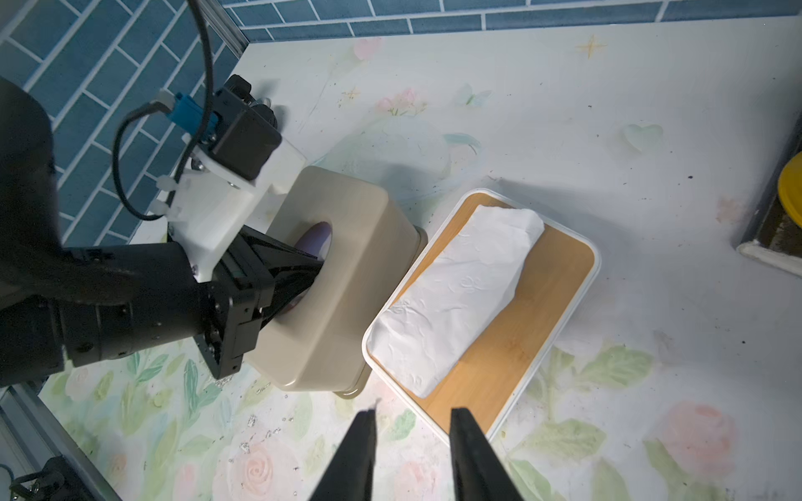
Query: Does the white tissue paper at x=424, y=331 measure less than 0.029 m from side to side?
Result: no
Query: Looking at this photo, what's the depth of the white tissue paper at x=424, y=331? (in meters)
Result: 0.18
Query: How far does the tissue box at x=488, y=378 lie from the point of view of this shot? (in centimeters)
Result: 21
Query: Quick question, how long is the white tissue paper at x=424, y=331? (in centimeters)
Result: 14
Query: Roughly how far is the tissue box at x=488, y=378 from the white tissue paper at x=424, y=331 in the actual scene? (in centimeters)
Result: 7
